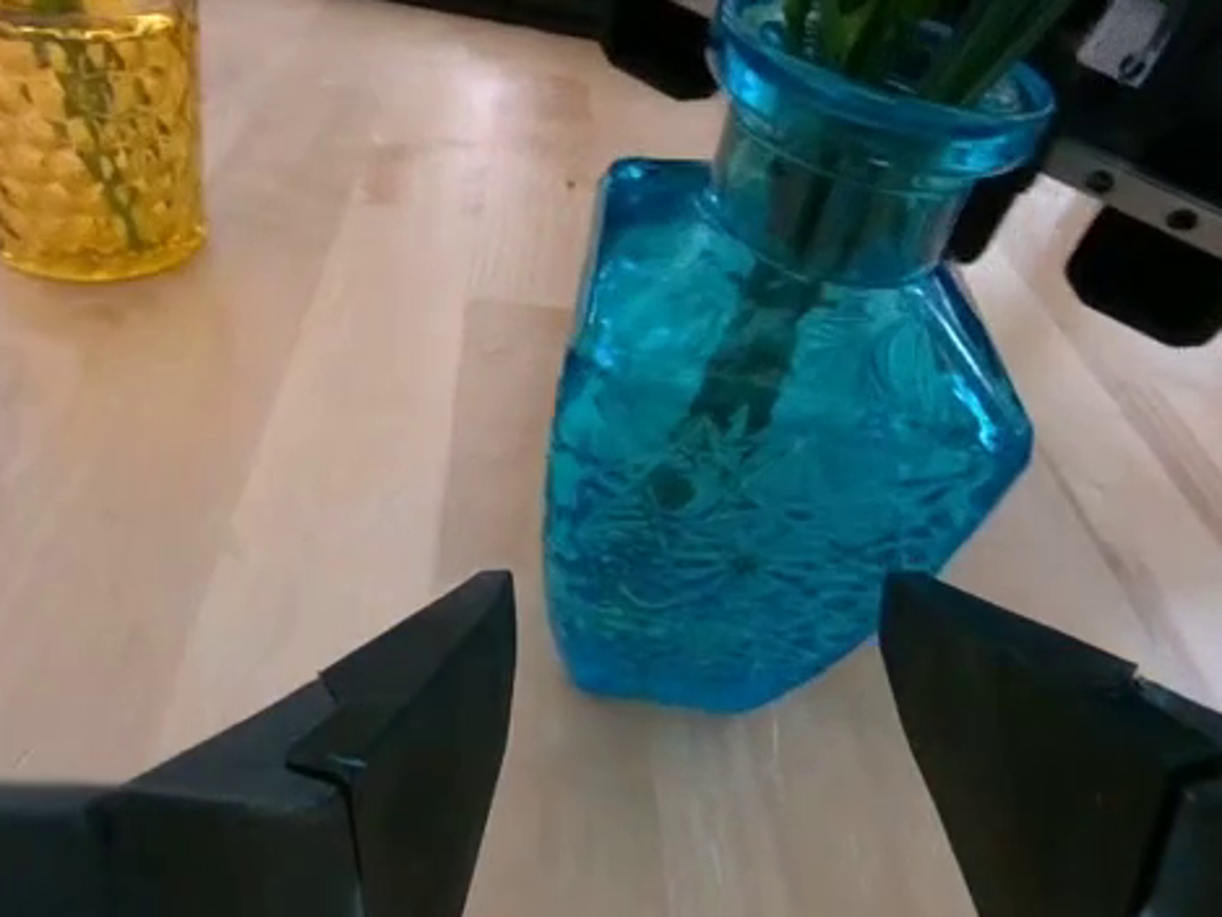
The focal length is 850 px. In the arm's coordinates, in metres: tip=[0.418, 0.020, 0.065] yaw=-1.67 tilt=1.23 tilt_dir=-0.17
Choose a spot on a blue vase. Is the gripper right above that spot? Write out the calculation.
Blue vase: at (775, 446)
Where the gripper would land: (607, 874)
Offset right in the picture ≈ 0.009 m
Offset up in the picture ≈ 0.026 m
Picture right, in the arm's axes = (cos(yaw), sin(yaw)) = (cos(-1.67), sin(-1.67)) = (-0.099, -0.995)
Picture up, in the arm's axes = (-sin(yaw), cos(yaw)) = (0.995, -0.099)
Move = offset right × picture right + offset up × picture up = 0.009 × (-0.099, -0.995) + 0.026 × (0.995, -0.099) = (0.025, -0.012) m
Target = tip + move = (0.418, 0.020) + (0.025, -0.012) = (0.443, 0.008) m
Length of the move = √(0.025² + (-0.012)²) = 0.028 m
Lined up (within 0.02 m)? 0.028 ≥ 0.02, so no
